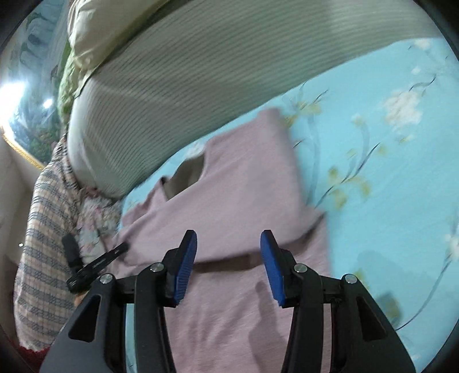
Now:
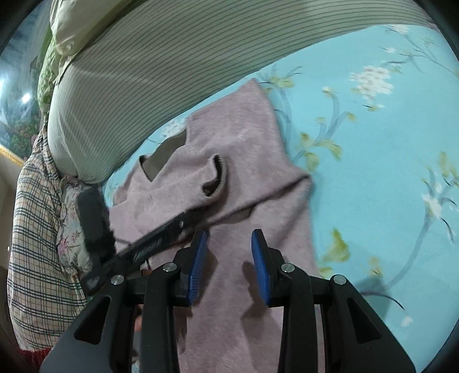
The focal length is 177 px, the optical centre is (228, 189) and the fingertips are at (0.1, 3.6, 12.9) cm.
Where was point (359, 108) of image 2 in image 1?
[389, 140]
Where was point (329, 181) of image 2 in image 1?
[356, 221]
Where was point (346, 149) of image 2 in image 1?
[376, 185]
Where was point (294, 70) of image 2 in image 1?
[322, 94]
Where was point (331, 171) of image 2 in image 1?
[359, 210]
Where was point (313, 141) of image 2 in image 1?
[343, 177]
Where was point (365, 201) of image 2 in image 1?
[392, 242]
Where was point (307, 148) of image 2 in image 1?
[336, 185]
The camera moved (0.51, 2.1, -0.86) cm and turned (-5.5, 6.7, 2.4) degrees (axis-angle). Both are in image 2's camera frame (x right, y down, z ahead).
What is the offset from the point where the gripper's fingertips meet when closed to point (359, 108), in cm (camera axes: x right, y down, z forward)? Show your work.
In image 1: (389, 140)
Lens distortion: too large to triangulate
Estimated depth ≈ 14.7 cm
Right of the camera ≈ 15.2 cm
Down from the camera ≈ -9.3 cm
From the fingertips = (right, down, depth) - fingertips = (15.2, -9.3, 14.7) - (0.1, 3.6, 12.9) = (15.1, -12.9, 1.8) cm
Would the fingertips close on that exact spot? no
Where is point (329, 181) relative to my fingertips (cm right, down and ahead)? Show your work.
In image 1: (356, 221)
Lens distortion: too large to triangulate
Estimated depth ≈ 15.8 cm
Right of the camera ≈ 10.3 cm
Down from the camera ≈ -0.8 cm
From the fingertips = (right, down, depth) - fingertips = (10.3, -0.8, 15.8) - (0.1, 3.6, 12.9) = (10.2, -4.4, 2.9) cm
Would the fingertips close on that exact spot? no
